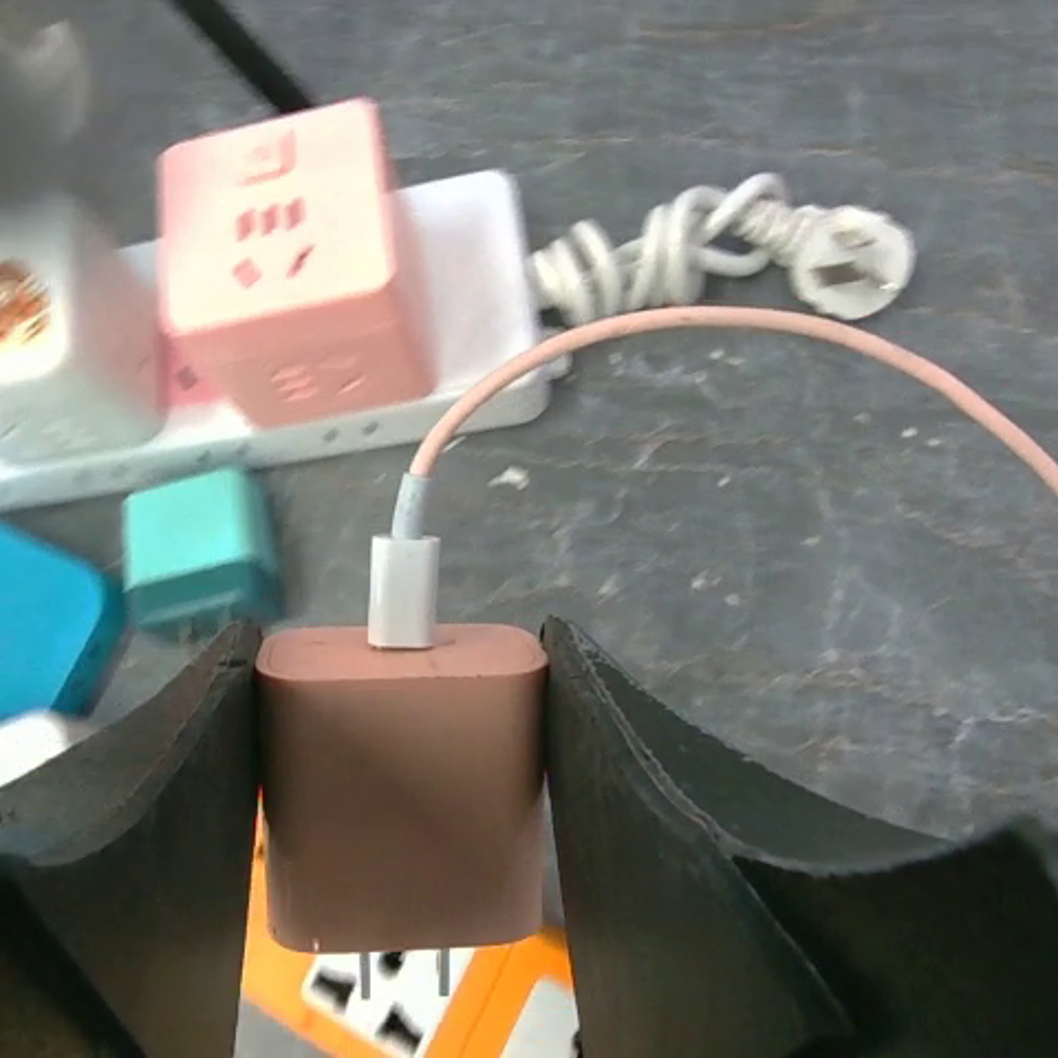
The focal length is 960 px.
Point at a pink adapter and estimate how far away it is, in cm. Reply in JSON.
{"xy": [287, 254], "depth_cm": 23.3}
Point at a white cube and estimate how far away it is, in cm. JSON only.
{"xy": [20, 336], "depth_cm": 24.1}
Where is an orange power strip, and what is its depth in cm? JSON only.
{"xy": [508, 1012], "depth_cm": 22.4}
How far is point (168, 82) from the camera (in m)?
0.380
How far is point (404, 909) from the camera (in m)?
0.136
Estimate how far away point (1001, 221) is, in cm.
29.6
